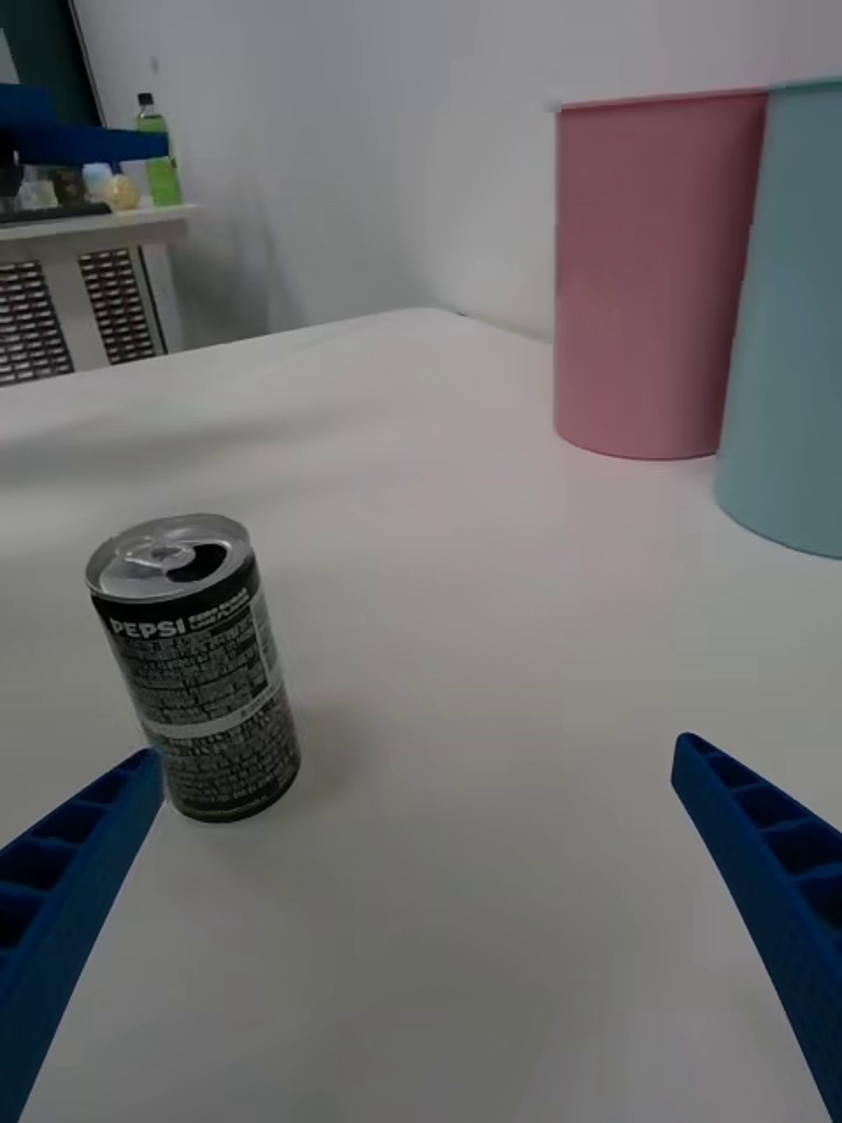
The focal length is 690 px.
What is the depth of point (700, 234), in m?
0.417
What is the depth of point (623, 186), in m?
0.420
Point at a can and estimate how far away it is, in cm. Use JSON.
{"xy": [193, 665], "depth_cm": 21.4}
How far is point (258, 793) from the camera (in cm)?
25.2
